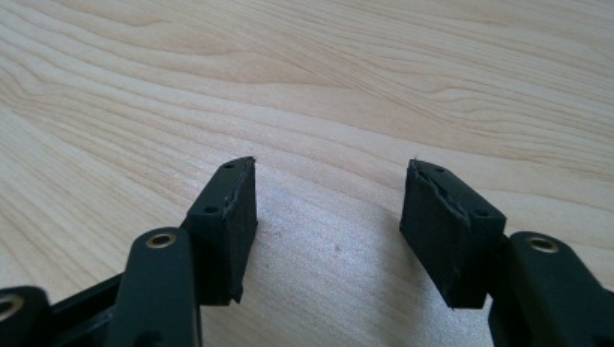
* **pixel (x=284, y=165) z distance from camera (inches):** 4.8
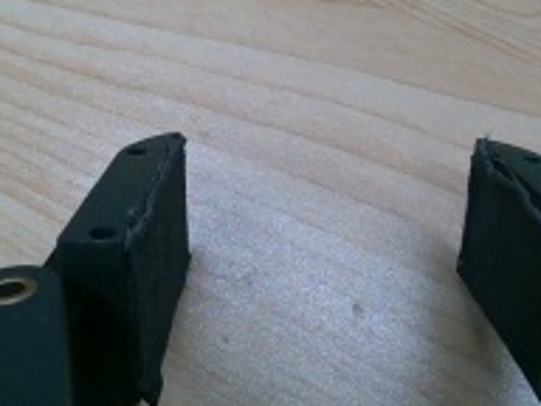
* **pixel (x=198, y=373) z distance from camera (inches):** 3.9
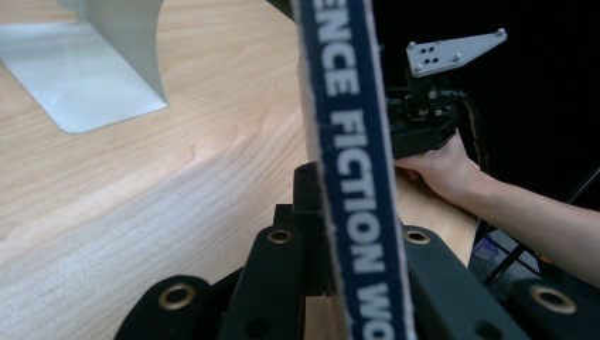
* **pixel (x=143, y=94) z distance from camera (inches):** 11.0
